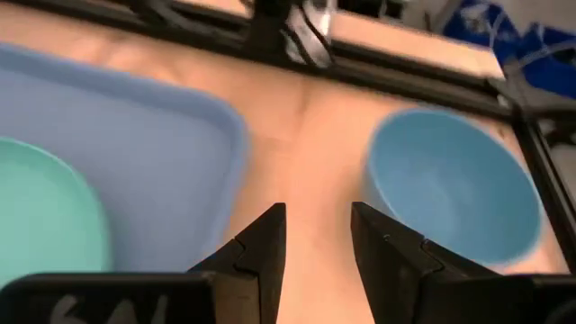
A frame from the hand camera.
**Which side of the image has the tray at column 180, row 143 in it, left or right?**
Left

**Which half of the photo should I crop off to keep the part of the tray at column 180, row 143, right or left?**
Right

